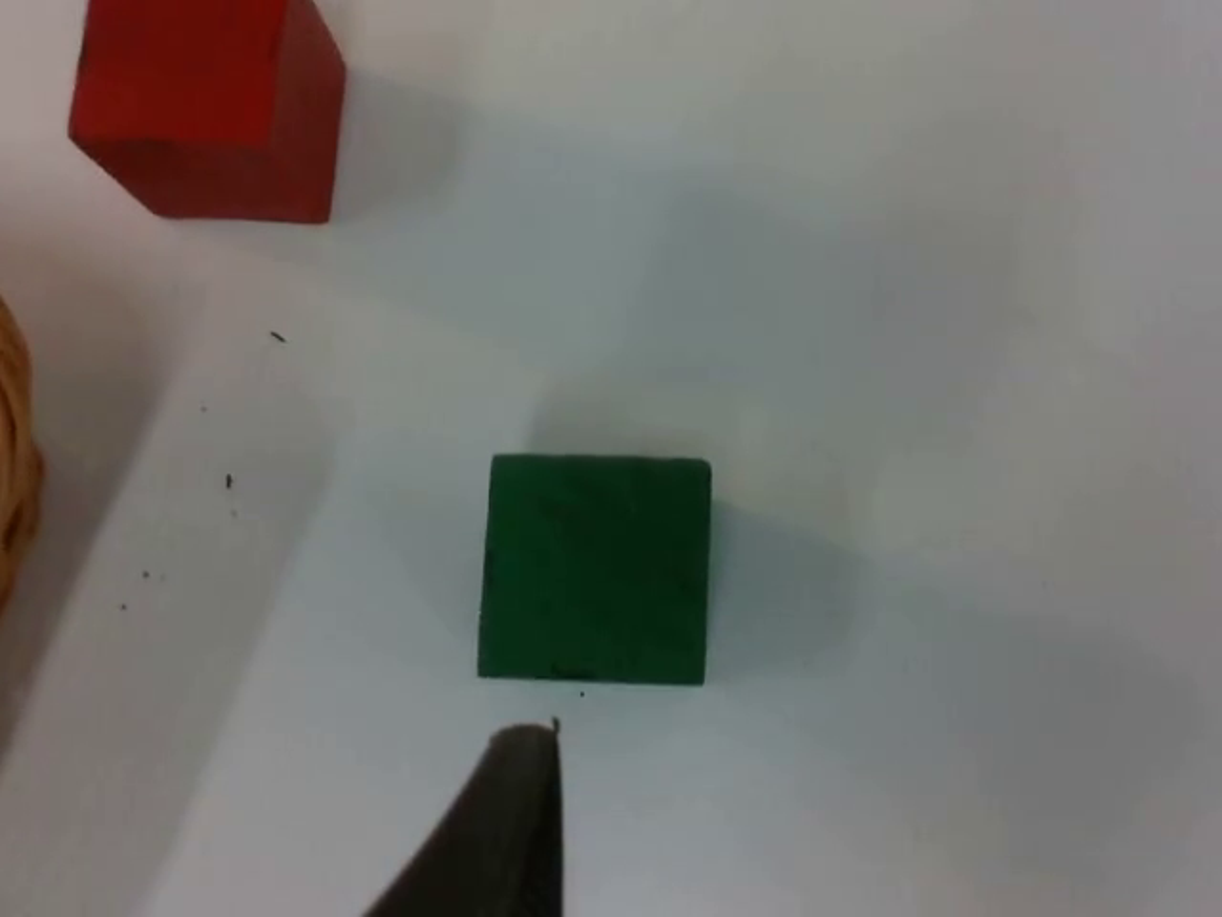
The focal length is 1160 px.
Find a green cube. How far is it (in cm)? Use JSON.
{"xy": [594, 568], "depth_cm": 24.6}
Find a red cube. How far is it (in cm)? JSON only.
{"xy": [207, 98], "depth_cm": 27.4}
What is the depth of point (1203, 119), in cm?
31.1
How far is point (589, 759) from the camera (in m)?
0.290
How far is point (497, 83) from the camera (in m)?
0.325
